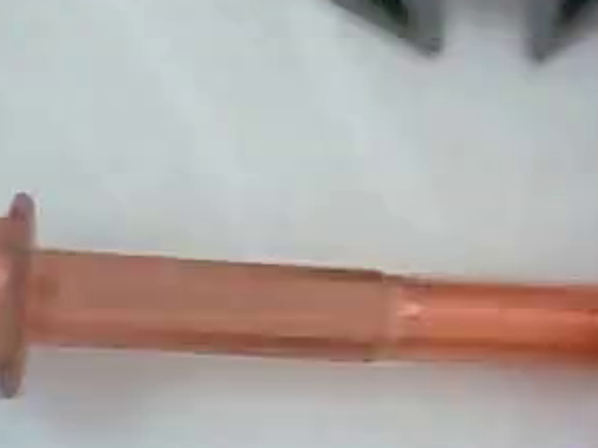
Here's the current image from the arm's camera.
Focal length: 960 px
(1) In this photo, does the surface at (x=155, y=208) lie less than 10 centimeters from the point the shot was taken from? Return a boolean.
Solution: false
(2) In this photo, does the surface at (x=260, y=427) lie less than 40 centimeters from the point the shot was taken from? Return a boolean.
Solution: true
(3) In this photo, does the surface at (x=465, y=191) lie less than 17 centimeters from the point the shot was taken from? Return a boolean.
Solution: false
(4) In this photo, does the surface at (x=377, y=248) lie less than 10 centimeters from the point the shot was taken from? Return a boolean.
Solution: false
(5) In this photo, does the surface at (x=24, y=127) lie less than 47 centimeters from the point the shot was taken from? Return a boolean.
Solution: true
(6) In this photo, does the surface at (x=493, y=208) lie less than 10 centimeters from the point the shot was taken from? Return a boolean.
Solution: false
